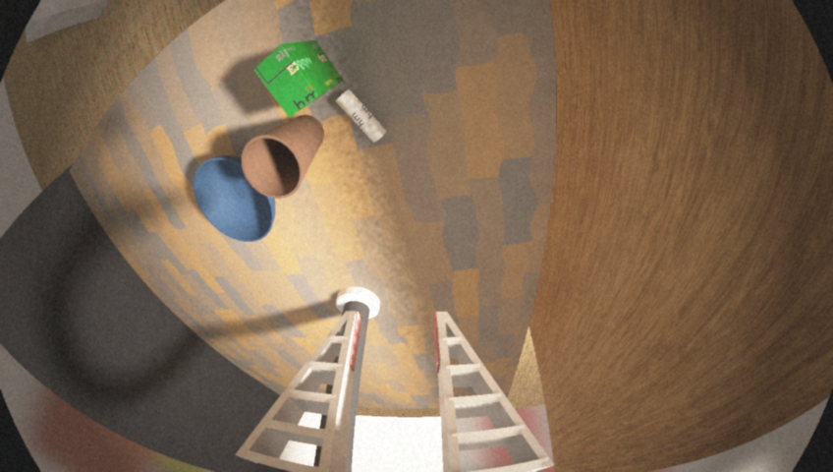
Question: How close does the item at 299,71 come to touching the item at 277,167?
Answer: 18 mm

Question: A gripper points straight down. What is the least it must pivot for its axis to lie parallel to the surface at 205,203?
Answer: 19 degrees

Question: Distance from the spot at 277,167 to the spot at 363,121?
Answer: 117 mm

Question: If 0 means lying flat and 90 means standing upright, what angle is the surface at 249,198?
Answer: 2 degrees

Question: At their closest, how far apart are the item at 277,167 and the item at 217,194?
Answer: 37 mm

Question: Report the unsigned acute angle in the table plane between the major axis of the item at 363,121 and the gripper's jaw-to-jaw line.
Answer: 52 degrees

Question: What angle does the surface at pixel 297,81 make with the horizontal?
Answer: 0 degrees

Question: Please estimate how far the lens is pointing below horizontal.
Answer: 49 degrees

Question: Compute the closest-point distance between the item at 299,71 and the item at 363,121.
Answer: 12 mm

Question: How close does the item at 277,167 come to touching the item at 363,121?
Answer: 38 mm

